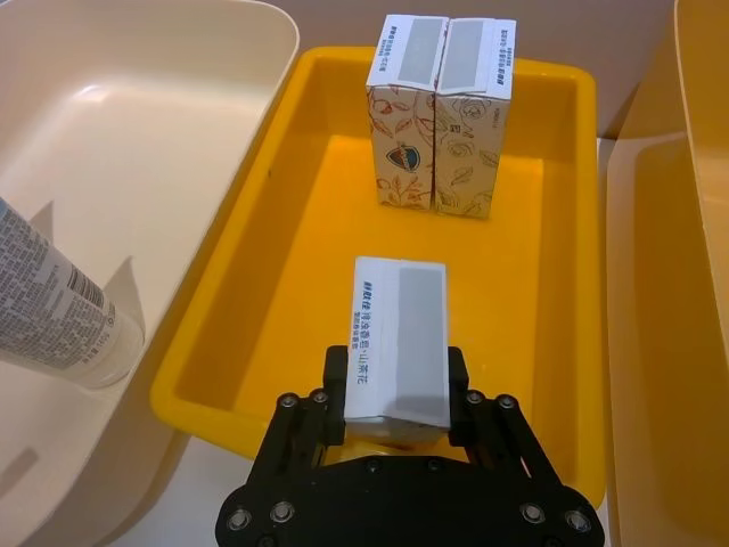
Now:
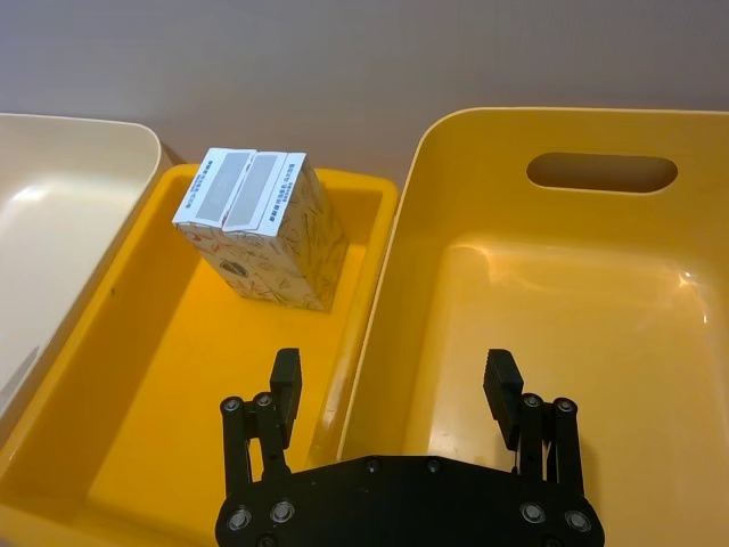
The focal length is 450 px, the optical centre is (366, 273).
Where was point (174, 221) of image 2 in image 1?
[369, 85]
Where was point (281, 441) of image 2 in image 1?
on the gripper
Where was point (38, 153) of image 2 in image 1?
[110, 41]
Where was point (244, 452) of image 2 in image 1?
on the gripper
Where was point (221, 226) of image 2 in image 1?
[434, 89]
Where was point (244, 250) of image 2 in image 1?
[449, 123]
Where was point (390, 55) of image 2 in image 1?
out of view
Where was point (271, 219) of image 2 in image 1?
[500, 82]
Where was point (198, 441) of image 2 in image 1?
hidden
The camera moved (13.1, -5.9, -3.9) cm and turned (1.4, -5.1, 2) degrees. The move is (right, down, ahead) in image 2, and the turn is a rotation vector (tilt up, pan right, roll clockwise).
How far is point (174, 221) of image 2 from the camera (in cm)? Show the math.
Same point in image 1: (369, 85)
Lens distortion: small
Without the rotation = (369, 85) rotated by (-1.4, 5.1, -2) degrees = (403, 96)
Parallax in x = 403 - 174 = 229 px
Pixels from centre = 403 - 366 = 37 px
Depth = (focal length * move right - pixels from centre * move ahead) / parallax = (450 * 13.1 - 37 * (-3.9)) / 229 = (5895 - (-144.3)) / 229 = 6039.3 / 229 = 26.4 cm
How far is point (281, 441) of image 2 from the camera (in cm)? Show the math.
Same point in image 1: it moves with the camera, so can't triangulate
Estimated depth ~ 13.7 cm
